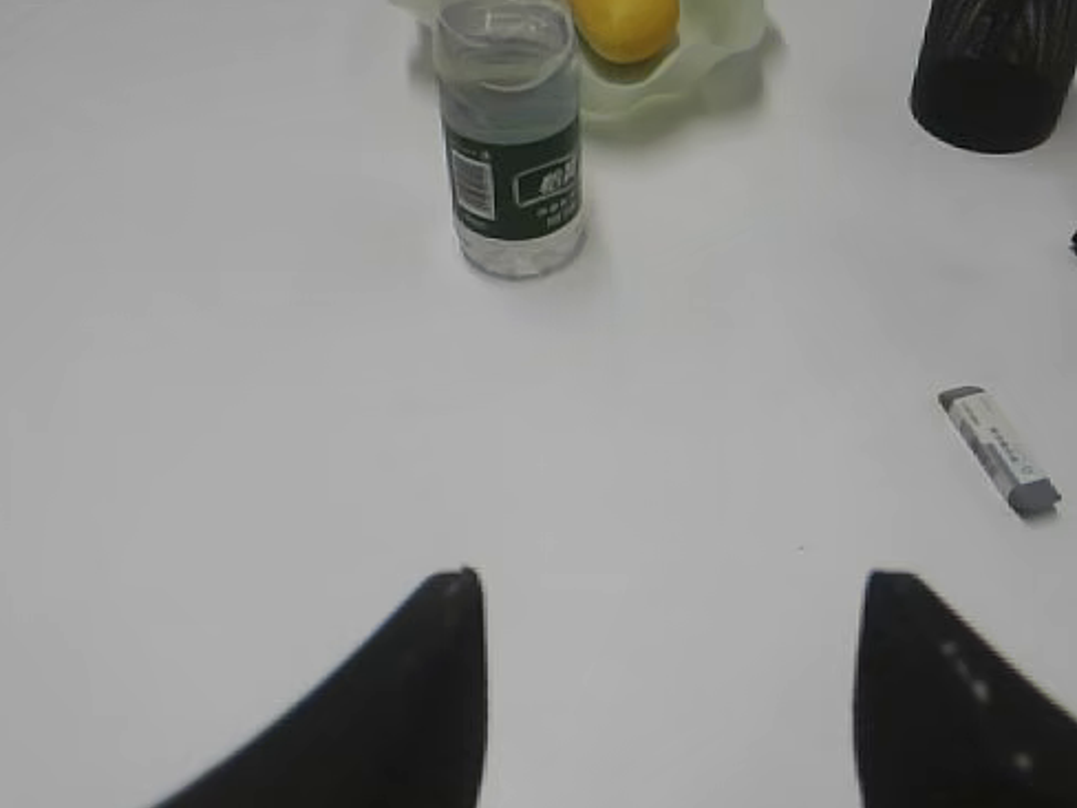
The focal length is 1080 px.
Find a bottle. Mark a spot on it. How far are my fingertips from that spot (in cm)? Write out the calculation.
Where the fingertips would meet: at (664, 647), depth ≈ 12.0 cm
Bottle: at (504, 34), depth ≈ 40.8 cm
Forward = object depth - fingertip depth = 40.8 - 12.0 = 28.8 cm
Right of the fingertips ≈ -5.5 cm
Down from the fingertips ≈ -15.4 cm
Distance = sqrt(forward^2 + right^2 + down^2) = sqrt(28.8^2 + (-5.5)^2 + (-15.4)^2) = 33.1 cm
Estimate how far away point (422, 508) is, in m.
0.406
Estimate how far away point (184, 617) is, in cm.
37.4
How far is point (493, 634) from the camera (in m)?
0.372
